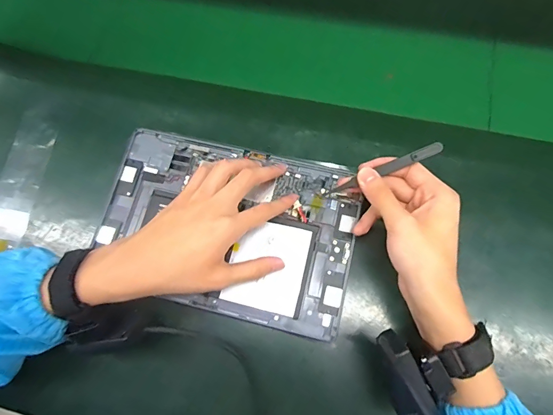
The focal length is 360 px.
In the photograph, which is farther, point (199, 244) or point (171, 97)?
point (171, 97)

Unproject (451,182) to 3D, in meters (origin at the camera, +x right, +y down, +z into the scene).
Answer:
(0.191, -0.027, 0.392)

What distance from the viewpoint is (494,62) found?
0.44 meters

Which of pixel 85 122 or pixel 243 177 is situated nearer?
pixel 243 177

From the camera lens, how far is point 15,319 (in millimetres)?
283

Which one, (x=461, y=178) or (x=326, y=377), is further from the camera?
(x=461, y=178)

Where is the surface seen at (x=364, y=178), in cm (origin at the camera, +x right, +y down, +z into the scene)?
(7.7, -2.5, 31.7)

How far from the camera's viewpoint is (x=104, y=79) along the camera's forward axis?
44.6 centimetres

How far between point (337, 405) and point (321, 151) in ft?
0.86

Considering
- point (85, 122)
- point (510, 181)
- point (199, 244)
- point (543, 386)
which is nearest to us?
point (199, 244)

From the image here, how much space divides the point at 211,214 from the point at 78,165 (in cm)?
21.8

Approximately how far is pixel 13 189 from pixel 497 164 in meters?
0.55

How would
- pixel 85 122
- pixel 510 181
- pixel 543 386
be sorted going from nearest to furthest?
pixel 543 386 < pixel 510 181 < pixel 85 122

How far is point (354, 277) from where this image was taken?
0.38 m

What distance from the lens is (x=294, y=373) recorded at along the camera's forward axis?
13.81 inches

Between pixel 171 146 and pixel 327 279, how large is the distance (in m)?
0.22

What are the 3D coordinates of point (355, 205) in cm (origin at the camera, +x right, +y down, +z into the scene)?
(8.0, -0.2, 36.3)

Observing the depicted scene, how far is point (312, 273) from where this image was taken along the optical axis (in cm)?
34.9

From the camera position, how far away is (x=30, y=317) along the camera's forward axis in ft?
0.95

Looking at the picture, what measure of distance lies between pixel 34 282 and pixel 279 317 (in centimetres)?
21.1

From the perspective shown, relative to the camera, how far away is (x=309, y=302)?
34.3 cm

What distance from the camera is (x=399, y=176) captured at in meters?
0.33

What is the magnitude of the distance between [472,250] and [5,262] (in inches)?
17.21
